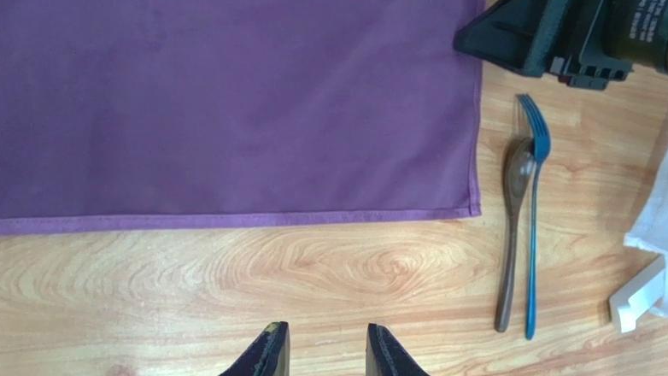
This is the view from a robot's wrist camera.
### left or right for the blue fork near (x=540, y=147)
Right, no doubt.

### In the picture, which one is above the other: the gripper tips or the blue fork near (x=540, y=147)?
In the picture, the blue fork near (x=540, y=147) is above the gripper tips.

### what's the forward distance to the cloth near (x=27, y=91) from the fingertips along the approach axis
Something like 14.4 centimeters.

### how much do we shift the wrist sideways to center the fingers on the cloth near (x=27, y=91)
About 14.2 centimeters left, I think.

